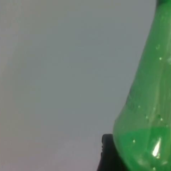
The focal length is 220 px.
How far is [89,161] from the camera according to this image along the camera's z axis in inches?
11.67

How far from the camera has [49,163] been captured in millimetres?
299

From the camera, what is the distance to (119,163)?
83 mm

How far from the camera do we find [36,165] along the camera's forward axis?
0.989 feet

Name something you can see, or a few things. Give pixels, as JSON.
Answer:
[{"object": "green bottle", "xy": [157, 107]}]

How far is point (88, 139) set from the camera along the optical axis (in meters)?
0.28

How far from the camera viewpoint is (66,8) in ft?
0.75

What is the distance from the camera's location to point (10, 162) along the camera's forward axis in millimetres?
299
